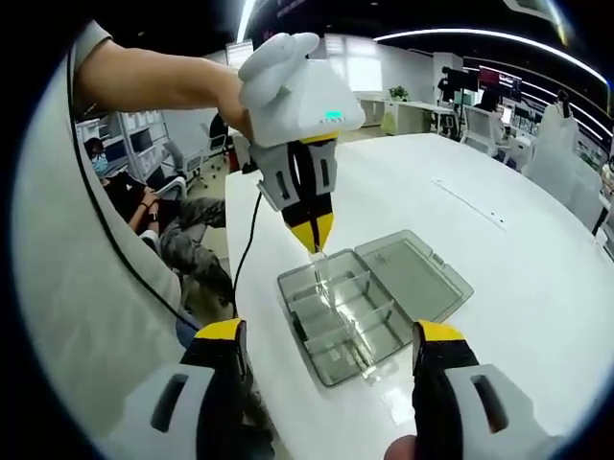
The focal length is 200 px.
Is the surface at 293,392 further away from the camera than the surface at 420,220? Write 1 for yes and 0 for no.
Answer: 0
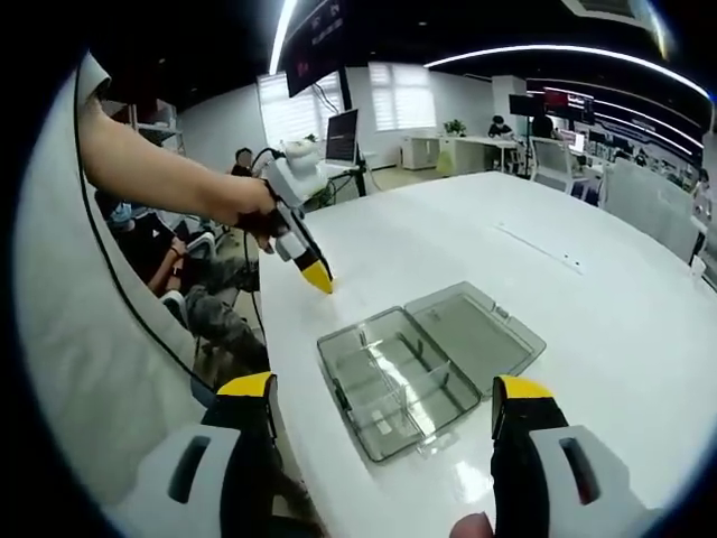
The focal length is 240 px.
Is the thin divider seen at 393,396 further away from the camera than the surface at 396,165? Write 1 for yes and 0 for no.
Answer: 0
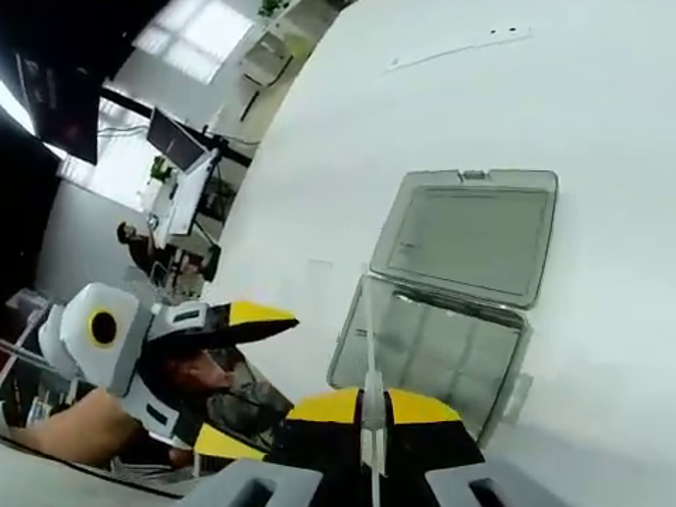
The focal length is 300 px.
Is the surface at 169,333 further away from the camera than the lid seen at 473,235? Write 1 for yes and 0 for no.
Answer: 0
